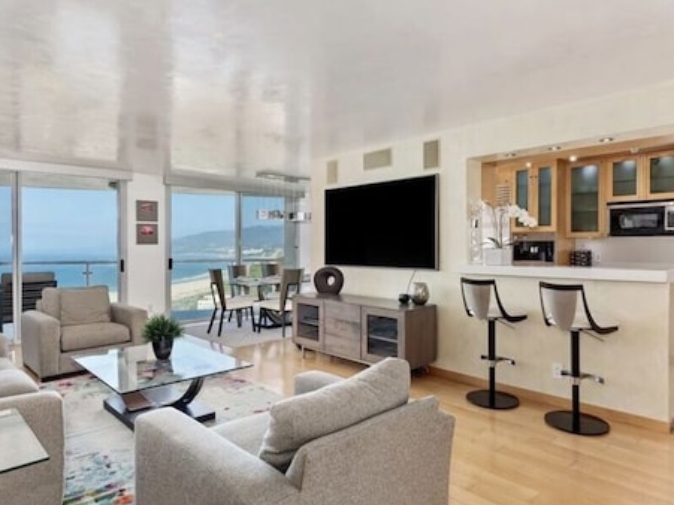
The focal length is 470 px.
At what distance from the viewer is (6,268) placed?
6.03m

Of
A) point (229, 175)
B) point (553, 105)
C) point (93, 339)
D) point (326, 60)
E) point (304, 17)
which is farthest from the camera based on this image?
point (229, 175)

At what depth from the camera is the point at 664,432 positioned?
10.3 feet

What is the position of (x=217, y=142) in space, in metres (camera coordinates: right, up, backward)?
(-1.24, 1.15, -4.93)

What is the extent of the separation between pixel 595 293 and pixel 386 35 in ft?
8.17

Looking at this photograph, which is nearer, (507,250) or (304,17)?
(304,17)

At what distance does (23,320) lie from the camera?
467cm

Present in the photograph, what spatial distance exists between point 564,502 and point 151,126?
415 centimetres

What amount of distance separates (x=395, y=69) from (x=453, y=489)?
2389 millimetres

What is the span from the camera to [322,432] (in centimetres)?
152

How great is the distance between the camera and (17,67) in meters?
2.89

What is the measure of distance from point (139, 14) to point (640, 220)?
5196 millimetres

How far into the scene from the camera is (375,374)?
71.1 inches

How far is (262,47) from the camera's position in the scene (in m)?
2.52

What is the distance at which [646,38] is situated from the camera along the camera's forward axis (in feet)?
7.76

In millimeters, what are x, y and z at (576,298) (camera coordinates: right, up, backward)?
(1593, -302, -3099)

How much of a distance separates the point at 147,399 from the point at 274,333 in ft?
10.4

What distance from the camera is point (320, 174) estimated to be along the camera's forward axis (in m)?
5.72

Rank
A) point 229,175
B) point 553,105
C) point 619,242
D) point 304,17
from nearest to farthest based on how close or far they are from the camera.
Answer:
point 304,17 < point 553,105 < point 619,242 < point 229,175

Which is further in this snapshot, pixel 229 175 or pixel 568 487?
pixel 229 175

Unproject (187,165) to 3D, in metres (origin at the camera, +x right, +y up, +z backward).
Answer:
(-1.98, 1.17, -6.31)

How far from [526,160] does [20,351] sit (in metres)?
6.23
